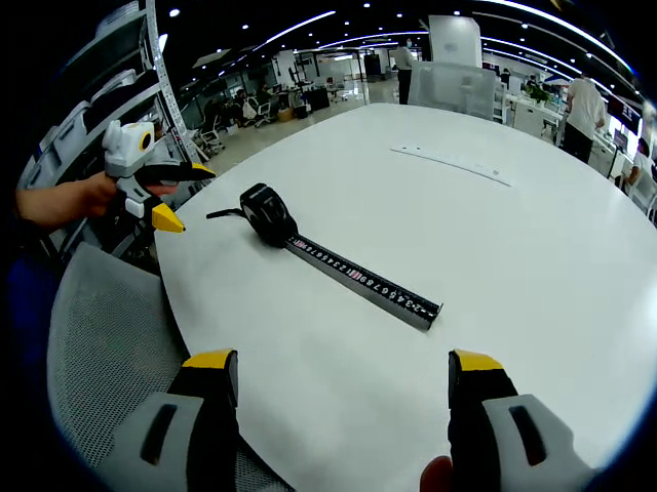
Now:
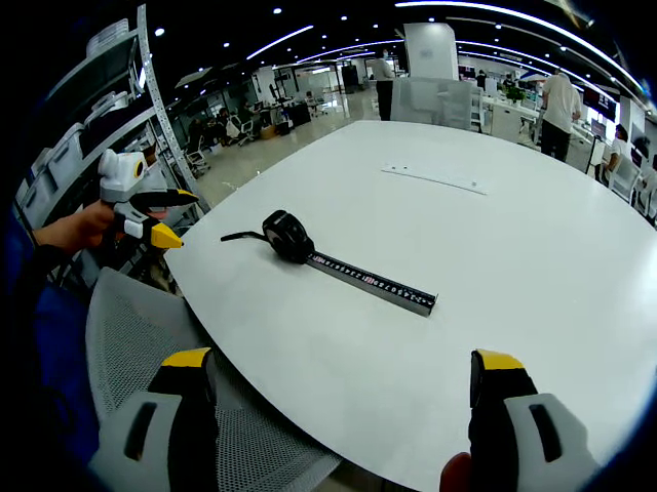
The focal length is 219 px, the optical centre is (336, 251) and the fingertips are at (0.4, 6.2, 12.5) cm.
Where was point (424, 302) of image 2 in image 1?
[423, 313]
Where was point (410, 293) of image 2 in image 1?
[405, 298]
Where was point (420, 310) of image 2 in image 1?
[417, 321]
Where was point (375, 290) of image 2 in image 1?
[361, 289]
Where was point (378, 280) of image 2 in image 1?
[366, 276]
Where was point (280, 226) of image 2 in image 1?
[256, 200]
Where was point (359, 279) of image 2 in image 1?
[343, 272]
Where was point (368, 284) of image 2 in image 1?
[353, 280]
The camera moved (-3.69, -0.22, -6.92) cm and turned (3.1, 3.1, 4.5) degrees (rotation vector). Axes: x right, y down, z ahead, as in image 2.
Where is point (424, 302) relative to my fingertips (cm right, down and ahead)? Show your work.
In image 1: (423, 313)
Lens distortion: small
Corrected for the turn = (423, 313) rotated by (-3.1, -3.1, -4.5) degrees = (416, 318)
Parallax in y = 318 − 302 = 16 px
Pixels from centre = 318 − 251 = 67 px
Depth = (focal length × move down − pixels from centre × move ahead) / parallax = (219 × (-0.22) − 67 × (-6.92)) / 16 = (-48.18 − (-463.64)) / 16 = 415.46 / 16 = 26.0 cm
Right of the camera ≈ 11.3 cm
Down from the camera ≈ 6.6 cm
Offset = (right, down, depth) − fingertips = (11.3, 6.6, 26.0) − (0.4, 6.2, 12.5) = (10.9, 0.4, 13.5) cm
Between the fingers? no
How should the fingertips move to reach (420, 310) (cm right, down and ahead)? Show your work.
In image 1: (417, 321)
Lens distortion: small
Corrected for the turn = (417, 321) rotated by (-3.1, -3.1, -4.5) degrees = (411, 327)
Parallax in y = 327 − 310 = 17 px
Pixels from centre = 327 − 251 = 76 px
Depth = (focal length × move down − pixels from centre × move ahead) / parallax = (219 × (-0.22) − 76 × (-6.92)) / 17 = (-48.18 − (-525.92)) / 17 = 477.74 / 17 = 28.1 cm
Right of the camera ≈ 11.6 cm
Down from the camera ≈ 8.1 cm
Offset = (right, down, depth) − fingertips = (11.6, 8.1, 28.1) − (0.4, 6.2, 12.5) = (11.2, 1.9, 15.6) cm
Between the fingers? no
